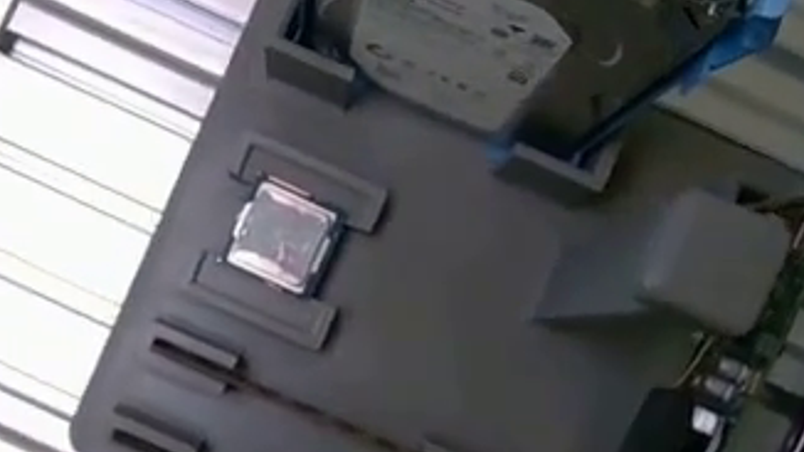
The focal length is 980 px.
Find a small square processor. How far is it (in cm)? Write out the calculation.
Pixel: (282, 240)
Edges: (238, 215), (329, 258)
Apparent size = sqrt((329 - 238)^2 + (258 - 215)^2) = 101 px
True size: about 3.7 cm
Depth = focal length * true size / apparent size = 980 * 3.7 / 101 = 35.9 cm
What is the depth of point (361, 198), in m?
0.359
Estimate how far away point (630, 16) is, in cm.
23.2
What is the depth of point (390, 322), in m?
0.367
